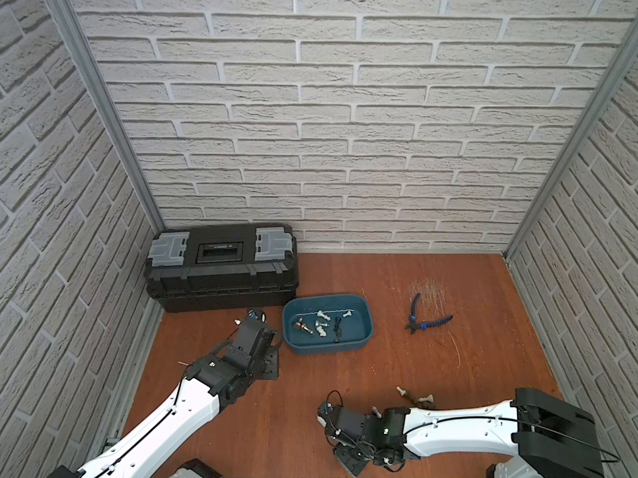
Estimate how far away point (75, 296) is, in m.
0.790
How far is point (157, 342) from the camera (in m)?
1.019
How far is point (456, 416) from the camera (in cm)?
52.2
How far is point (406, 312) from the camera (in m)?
1.081
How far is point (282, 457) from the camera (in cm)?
82.0
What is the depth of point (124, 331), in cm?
100.1
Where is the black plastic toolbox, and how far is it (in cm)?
(209, 268), 94.1 cm
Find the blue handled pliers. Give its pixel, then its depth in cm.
(413, 325), 103.2 cm
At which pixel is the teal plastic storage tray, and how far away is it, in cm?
(314, 325), 102.4 cm
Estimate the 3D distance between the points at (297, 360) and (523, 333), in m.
0.654
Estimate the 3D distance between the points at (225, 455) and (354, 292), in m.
0.579
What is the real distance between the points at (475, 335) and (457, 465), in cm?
36.9
